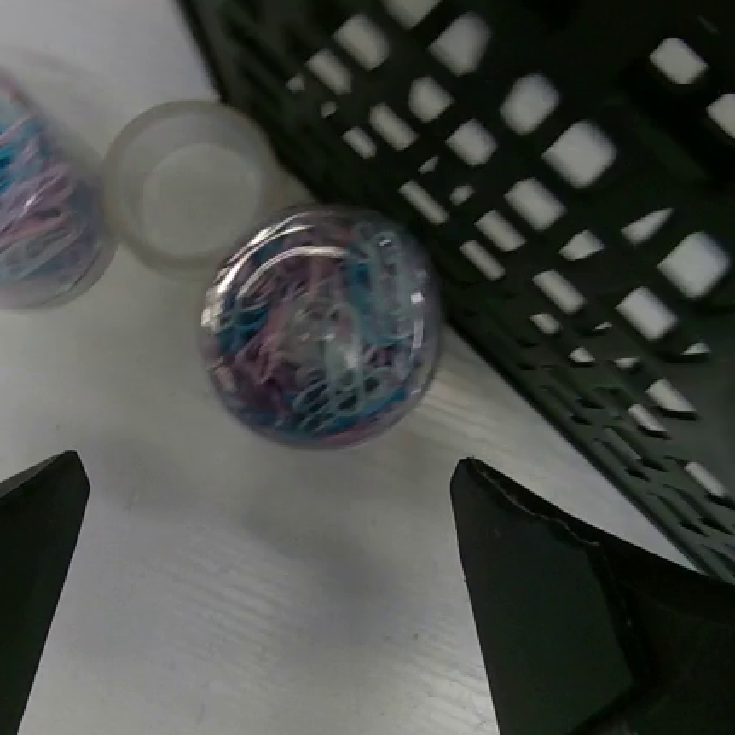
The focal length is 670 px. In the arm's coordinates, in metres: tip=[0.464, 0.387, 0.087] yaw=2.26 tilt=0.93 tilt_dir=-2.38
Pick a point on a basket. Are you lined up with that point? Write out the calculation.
Basket: pixel (568, 203)
Going straight down, the gripper lands at: (292, 462)
Offset right in the image ≈ 0.054 m
Offset up in the image ≈ 0.047 m
Image right, in the arm's axes = (cos(yaw), sin(yaw)) = (cos(2.26), sin(2.26)) = (-0.636, 0.772)
Image up, in the arm's axes = (-sin(yaw), cos(yaw)) = (-0.772, -0.636)
Move = offset right · image right + offset up · image up = 0.054 · (-0.636, 0.772) + 0.047 · (-0.772, -0.636) = (-0.071, 0.012) m
Goal = tip + move = (0.464, 0.387) + (-0.071, 0.012) = (0.393, 0.399) m
Distance to move = √((-0.071)² + 0.012²) = 0.072 m
Lined up (within 0.02 m)? 0.072 ≥ 0.02, so no
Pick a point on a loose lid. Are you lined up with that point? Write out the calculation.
Loose lid: pixel (190, 183)
Going straight down, the gripper lands at: (292, 462)
Offset right in the image ≈ -0.032 m
Offset up in the image ≈ 0.086 m
Image right, in the arm's axes = (cos(yaw), sin(yaw)) = (cos(2.26), sin(2.26)) = (-0.636, 0.772)
Image up, in the arm's axes = (-sin(yaw), cos(yaw)) = (-0.772, -0.636)
Move = offset right · image right + offset up · image up = -0.032 · (-0.636, 0.772) + 0.086 · (-0.772, -0.636) = (-0.046, -0.079) m
Goal = tip + move = (0.464, 0.387) + (-0.046, -0.079) = (0.418, 0.308) m
Distance to move = √((-0.046)² + (-0.079)²) = 0.091 m
Lined up (within 0.02 m)? 0.091 ≥ 0.02, so no
